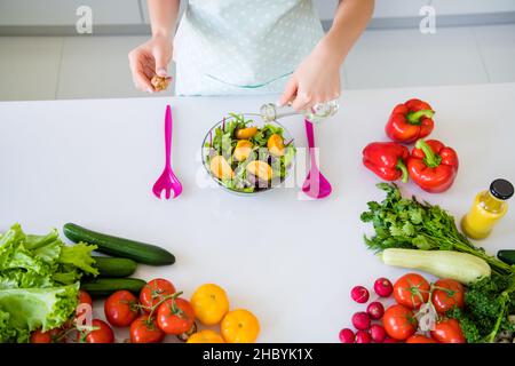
Estimate how far from the lens the red bell pepper at <433, 166> is.
The red bell pepper at <433, 166> lies at roughly 146 cm from the camera.
Estimate how far from the lens the red tomato on the vine at <175, 316> is.
The red tomato on the vine at <175, 316> lies at roughly 129 cm from the camera.
Estimate how far from the lens the pink salad spoon at <167, 172> is.
The pink salad spoon at <167, 172> lies at roughly 149 cm from the camera.
